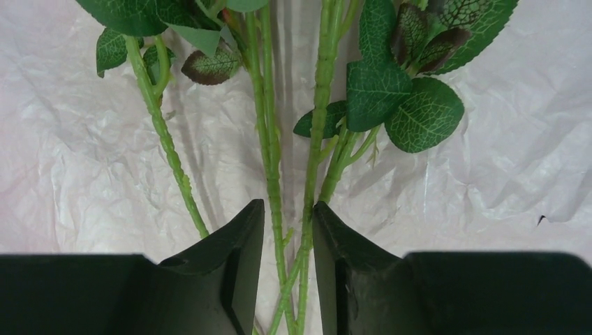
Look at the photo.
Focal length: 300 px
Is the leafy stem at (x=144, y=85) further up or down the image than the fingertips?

Up

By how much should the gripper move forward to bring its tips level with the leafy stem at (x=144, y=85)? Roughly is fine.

Around 0.03m

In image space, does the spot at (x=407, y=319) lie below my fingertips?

Yes

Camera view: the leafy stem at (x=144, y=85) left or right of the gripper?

Left

